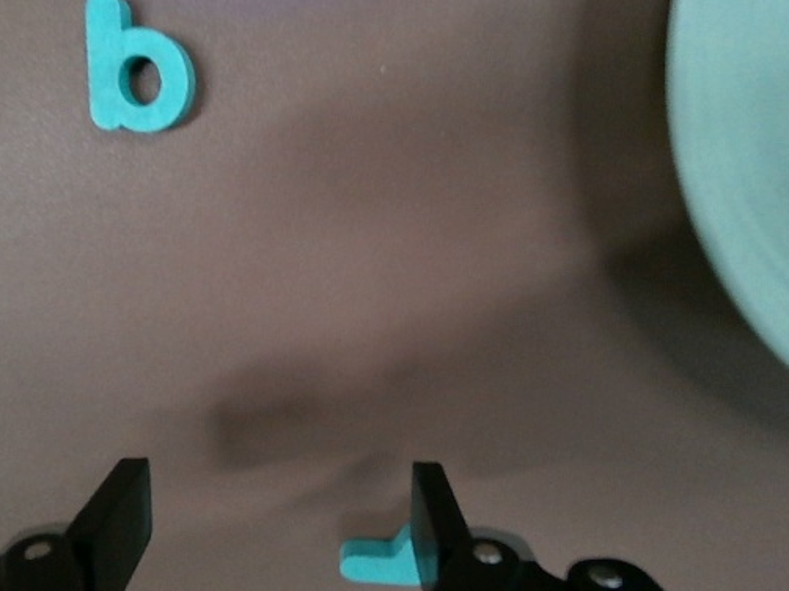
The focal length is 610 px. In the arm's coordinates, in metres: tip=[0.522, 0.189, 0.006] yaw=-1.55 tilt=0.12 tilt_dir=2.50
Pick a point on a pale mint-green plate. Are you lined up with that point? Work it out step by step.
Pale mint-green plate: pixel (745, 74)
Spot straight below the gripper: (290, 463)
Gap right in the picture ≈ 0.110 m
Gap up in the picture ≈ 0.106 m
Picture right, in the arm's axes = (cos(yaw), sin(yaw)) = (cos(-1.55), sin(-1.55)) = (0.021, -1.000)
Picture up, in the arm's axes = (-sin(yaw), cos(yaw)) = (1.000, 0.021)
Move = gap right · picture right + gap up · picture up = 0.110 · (0.021, -1.000) + 0.106 · (1.000, 0.021) = (0.108, -0.108) m
Target = tip + move = (0.522, 0.189) + (0.108, -0.108) = (0.630, 0.081) m
Distance to move = √(0.108² + (-0.108)²) = 0.153 m
Lined up (within 0.02 m)? 0.153 ≥ 0.02, so no
